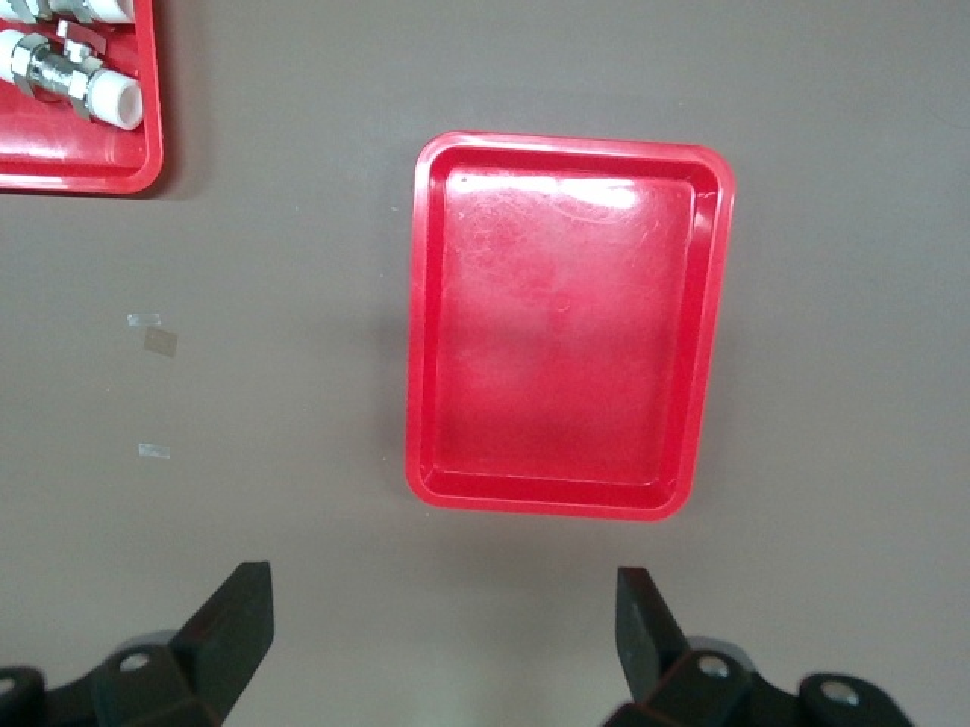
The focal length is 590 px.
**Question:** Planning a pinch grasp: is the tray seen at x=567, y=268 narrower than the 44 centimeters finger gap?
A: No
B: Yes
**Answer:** B

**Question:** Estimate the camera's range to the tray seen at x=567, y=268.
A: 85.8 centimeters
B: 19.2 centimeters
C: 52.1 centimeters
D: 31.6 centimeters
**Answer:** C

